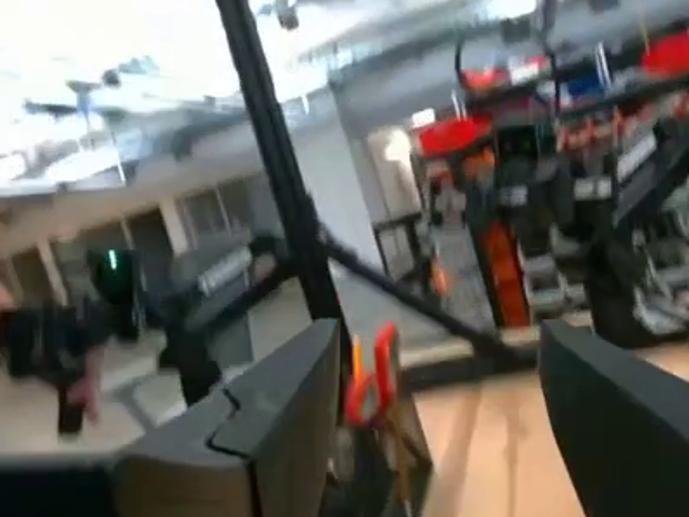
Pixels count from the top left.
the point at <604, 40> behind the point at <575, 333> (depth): 429 centimetres
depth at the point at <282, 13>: 442 centimetres
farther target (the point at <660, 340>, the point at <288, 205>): the point at <288, 205>
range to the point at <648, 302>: 66 centimetres
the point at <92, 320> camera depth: 71 centimetres
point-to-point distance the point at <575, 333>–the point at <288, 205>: 66 centimetres
